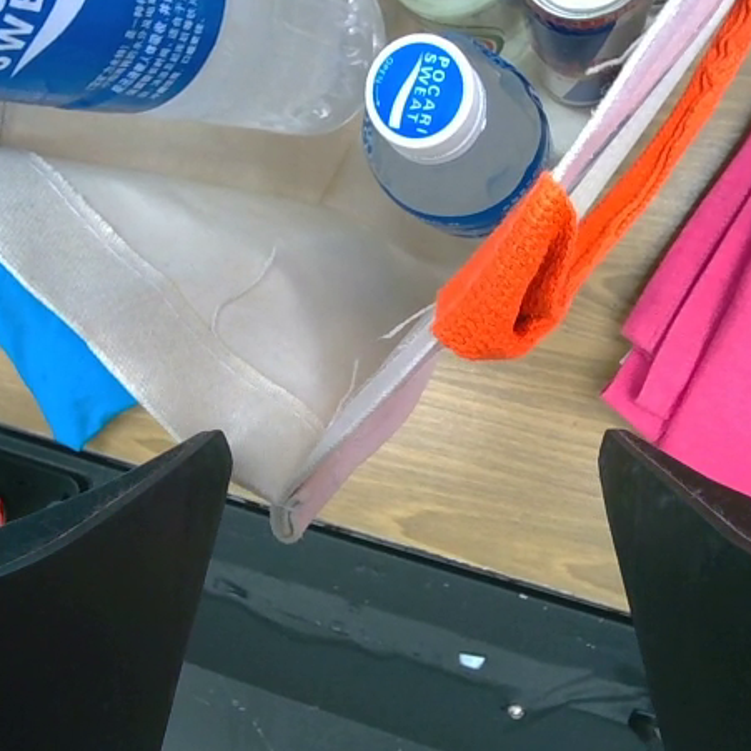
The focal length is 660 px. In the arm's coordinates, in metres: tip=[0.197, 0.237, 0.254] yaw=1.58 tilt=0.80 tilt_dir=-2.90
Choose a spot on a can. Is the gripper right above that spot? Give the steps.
Can: at (590, 4)
Going straight down, the gripper lands at: (521, 355)
Error right in the image ~ 0.038 m
Error up in the image ~ 0.137 m
Image right, in the arm's axes = (cos(yaw), sin(yaw)) = (cos(1.58), sin(1.58)) = (-0.009, 1.000)
Image up, in the arm's axes = (-sin(yaw), cos(yaw)) = (-1.000, -0.009)
Move = error right * image right + error up * image up = 0.038 * (-0.009, 1.000) + 0.137 * (-1.000, -0.009) = (-0.137, 0.037) m
Goal = tip + move = (0.197, 0.237) + (-0.137, 0.037) = (0.060, 0.274) m
Distance to move = sqrt((-0.137)**2 + 0.037**2) = 0.142 m
Lined up (within 0.02 m)? 0.142 >= 0.02, so no
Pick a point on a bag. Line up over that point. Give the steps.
Bag: at (238, 270)
Going straight down, the gripper lands at: (521, 355)
Error right in the image ~ -0.063 m
Error up in the image ~ 0.043 m
Image right, in the arm's axes = (cos(yaw), sin(yaw)) = (cos(1.58), sin(1.58)) = (-0.009, 1.000)
Image up, in the arm's axes = (-sin(yaw), cos(yaw)) = (-1.000, -0.009)
Move = error right * image right + error up * image up = -0.063 * (-0.009, 1.000) + 0.043 * (-1.000, -0.009) = (-0.042, -0.063) m
Goal = tip + move = (0.197, 0.237) + (-0.042, -0.063) = (0.155, 0.174) m
Distance to move = sqrt((-0.042)**2 + (-0.063)**2) = 0.076 m
Lined up before moving (within 0.02 m)? 0.076 >= 0.02, so no
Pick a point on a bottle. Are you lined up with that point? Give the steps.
Bottle: at (457, 140)
Going straight down, the gripper lands at: (521, 355)
Error right in the image ~ 0.004 m
Error up in the image ~ 0.076 m
Image right, in the arm's axes = (cos(yaw), sin(yaw)) = (cos(1.58), sin(1.58)) = (-0.009, 1.000)
Image up, in the arm's axes = (-sin(yaw), cos(yaw)) = (-1.000, -0.009)
Move = error right * image right + error up * image up = 0.004 * (-0.009, 1.000) + 0.076 * (-1.000, -0.009) = (-0.076, 0.003) m
Goal = tip + move = (0.197, 0.237) + (-0.076, 0.003) = (0.121, 0.240) m
Distance to move = sqrt((-0.076)**2 + 0.003**2) = 0.076 m
Lined up (within 0.02 m)? 0.076 >= 0.02, so no
